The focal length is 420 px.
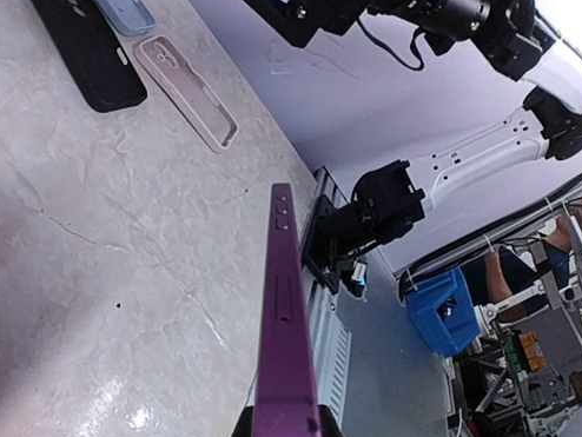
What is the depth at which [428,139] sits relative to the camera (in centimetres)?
71.9

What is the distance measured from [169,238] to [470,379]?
4.09 m

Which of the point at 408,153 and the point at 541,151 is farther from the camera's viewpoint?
the point at 408,153

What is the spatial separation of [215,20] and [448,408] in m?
0.88

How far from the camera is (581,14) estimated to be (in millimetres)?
551

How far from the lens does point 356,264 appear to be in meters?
0.64

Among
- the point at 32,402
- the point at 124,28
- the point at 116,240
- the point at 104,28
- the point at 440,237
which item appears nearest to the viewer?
the point at 32,402

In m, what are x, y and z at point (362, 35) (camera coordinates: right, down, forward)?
(0.123, -0.310, 0.656)

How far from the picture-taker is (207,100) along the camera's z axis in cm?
48.4

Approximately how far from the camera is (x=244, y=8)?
0.66 metres

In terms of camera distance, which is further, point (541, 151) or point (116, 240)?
point (541, 151)

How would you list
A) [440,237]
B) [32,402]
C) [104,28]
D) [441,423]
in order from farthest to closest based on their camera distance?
[440,237] → [441,423] → [104,28] → [32,402]

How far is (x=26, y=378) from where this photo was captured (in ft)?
0.54

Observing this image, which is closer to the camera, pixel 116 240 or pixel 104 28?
pixel 116 240

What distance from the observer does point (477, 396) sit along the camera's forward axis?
3.49m

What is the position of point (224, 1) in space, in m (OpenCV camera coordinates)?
(-0.115, -0.382, 0.660)

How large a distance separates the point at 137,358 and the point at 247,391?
10.5cm

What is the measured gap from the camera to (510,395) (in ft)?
10.89

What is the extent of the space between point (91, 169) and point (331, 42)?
52.4 centimetres

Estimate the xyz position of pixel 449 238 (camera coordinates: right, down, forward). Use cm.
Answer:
(31.8, 4.0, 79.6)

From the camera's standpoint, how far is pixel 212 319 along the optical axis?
312 mm

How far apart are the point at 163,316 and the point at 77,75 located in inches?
7.94

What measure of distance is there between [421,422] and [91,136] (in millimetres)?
603
